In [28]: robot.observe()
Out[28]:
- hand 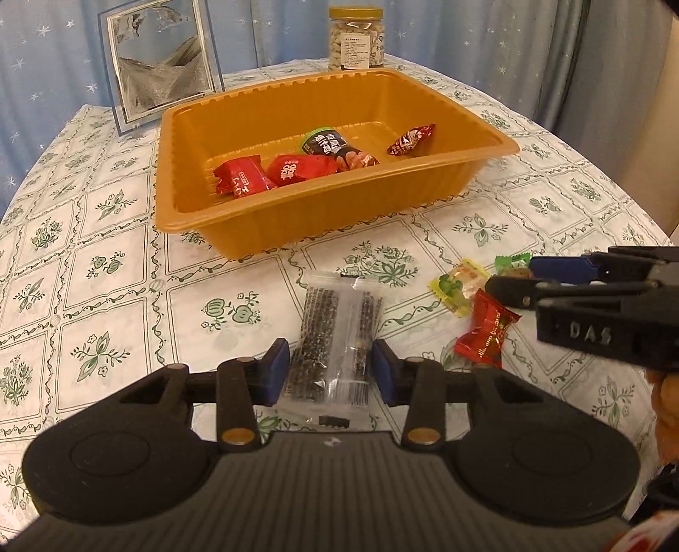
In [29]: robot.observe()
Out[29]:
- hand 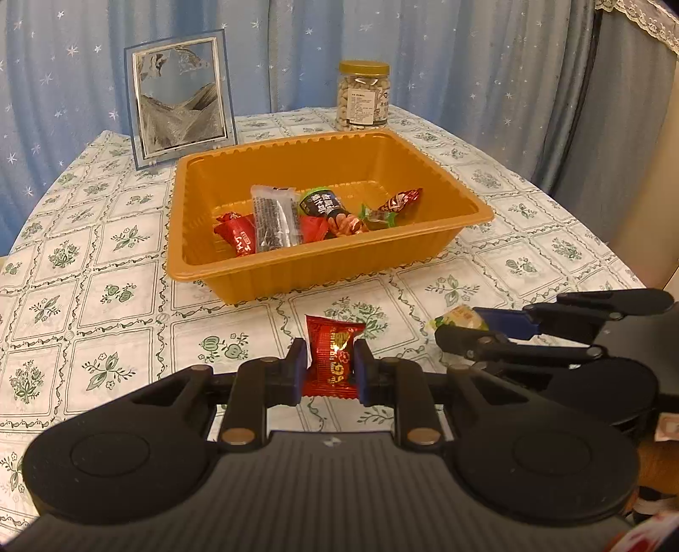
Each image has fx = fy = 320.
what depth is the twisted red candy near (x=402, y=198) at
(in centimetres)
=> 33.1
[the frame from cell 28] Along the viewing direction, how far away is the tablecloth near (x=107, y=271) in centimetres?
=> 21.1
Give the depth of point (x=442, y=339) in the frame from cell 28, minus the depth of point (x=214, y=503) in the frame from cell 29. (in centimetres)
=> 13.8
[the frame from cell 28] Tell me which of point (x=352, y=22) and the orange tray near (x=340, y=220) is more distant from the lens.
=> point (x=352, y=22)
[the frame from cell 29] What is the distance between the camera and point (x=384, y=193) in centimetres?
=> 39.2
